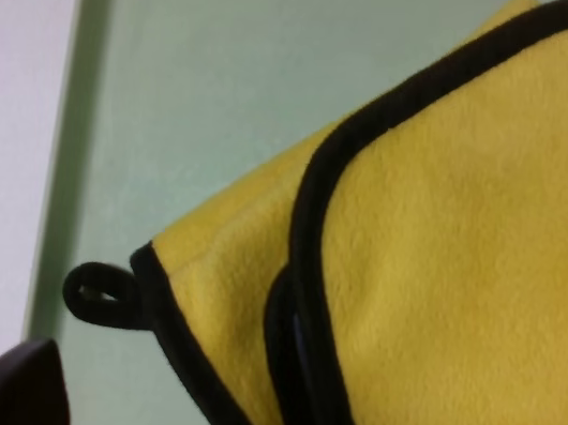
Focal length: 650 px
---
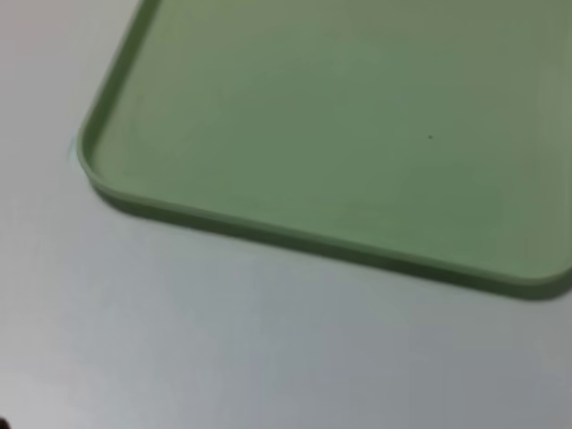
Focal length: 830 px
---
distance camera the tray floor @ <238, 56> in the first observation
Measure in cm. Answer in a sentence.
By my estimate, the tray floor @ <238, 56> in the first observation is 23.4cm from the camera.
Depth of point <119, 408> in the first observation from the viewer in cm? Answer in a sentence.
The depth of point <119, 408> in the first observation is 23.2cm.
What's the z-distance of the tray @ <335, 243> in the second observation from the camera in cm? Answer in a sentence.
The distance from the camera to the tray @ <335, 243> in the second observation is 40.2cm.
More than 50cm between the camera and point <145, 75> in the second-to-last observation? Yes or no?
No.
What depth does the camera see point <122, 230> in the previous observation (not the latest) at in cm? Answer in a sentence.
In camera coordinates, point <122, 230> in the previous observation (not the latest) has a depth of 23.9cm.
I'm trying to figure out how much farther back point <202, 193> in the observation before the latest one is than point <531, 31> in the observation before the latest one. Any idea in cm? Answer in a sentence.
From the camera, point <202, 193> in the observation before the latest one is more distant than point <531, 31> in the observation before the latest one by 4.1cm.
